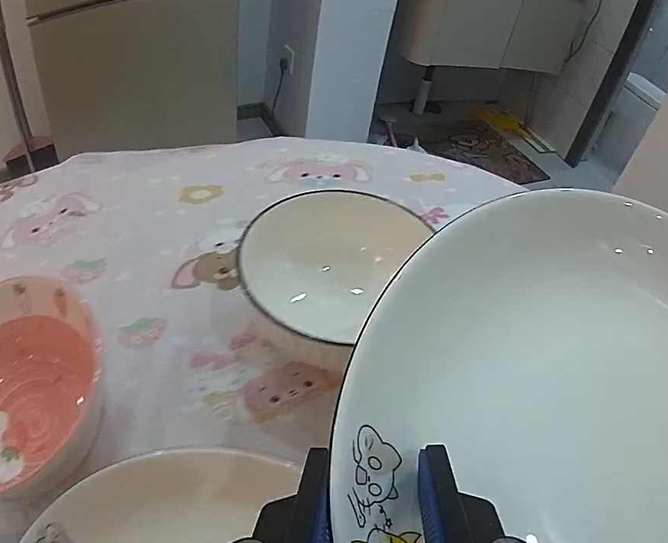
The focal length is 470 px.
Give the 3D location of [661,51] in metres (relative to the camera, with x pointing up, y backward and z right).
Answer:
(1.525, -2.281, 2.036)

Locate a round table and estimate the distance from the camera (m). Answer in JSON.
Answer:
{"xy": [131, 188], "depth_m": 0.369}

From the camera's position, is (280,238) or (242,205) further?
(242,205)

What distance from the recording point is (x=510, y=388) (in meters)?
0.141

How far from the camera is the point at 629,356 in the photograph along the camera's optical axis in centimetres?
15.0

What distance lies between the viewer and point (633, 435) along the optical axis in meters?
0.134

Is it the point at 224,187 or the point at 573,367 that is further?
the point at 224,187

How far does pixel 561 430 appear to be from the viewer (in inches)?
5.33

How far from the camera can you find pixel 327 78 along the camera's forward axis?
138.8 cm

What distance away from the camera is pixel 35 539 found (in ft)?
0.485

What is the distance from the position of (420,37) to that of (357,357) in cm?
153.4

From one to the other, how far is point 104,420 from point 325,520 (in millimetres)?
192

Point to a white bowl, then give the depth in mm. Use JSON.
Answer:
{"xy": [324, 264], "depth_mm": 289}

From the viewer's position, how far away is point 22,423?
21.5 cm

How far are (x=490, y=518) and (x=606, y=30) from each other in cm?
210.9

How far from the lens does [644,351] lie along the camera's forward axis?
0.495ft

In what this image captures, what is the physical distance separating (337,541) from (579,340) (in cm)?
11.4

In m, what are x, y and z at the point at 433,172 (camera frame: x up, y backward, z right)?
(0.093, -0.427, 0.090)

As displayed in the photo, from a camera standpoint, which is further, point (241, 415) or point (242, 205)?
point (242, 205)
